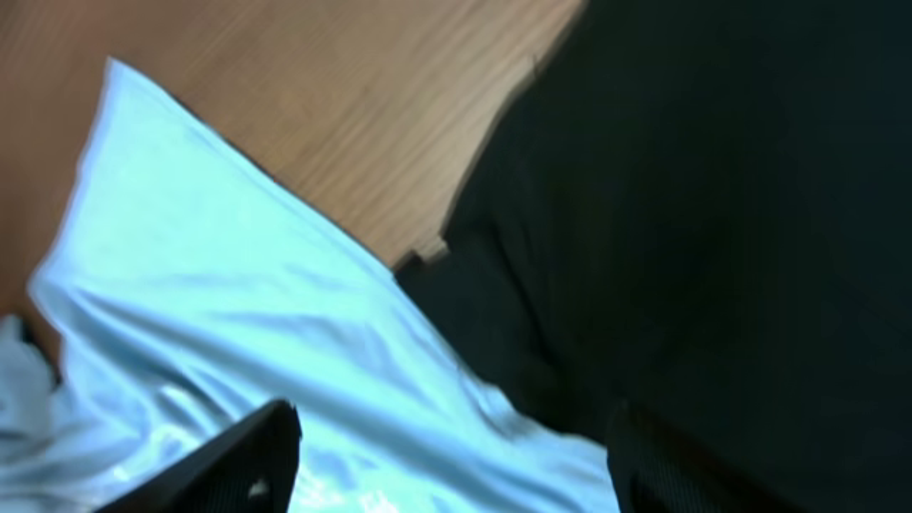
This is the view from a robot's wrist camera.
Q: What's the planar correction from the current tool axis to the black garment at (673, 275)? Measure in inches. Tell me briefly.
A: It's 5.0 inches right and 2.0 inches down.
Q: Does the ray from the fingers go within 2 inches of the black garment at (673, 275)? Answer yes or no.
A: No
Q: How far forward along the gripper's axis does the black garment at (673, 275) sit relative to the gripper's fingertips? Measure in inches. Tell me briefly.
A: I'd say 6.6 inches.
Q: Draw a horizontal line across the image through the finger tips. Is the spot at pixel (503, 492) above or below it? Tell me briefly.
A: The spot at pixel (503, 492) appears below the finger tips in the image.
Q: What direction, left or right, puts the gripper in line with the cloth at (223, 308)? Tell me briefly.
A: My answer: left.
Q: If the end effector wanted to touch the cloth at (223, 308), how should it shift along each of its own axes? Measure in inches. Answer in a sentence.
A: It's 7.1 inches left, 4.6 inches down and 9.3 inches forward in the gripper's frame.
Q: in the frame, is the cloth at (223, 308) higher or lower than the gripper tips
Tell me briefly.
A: In the frame, the cloth at (223, 308) appears higher than the gripper tips.
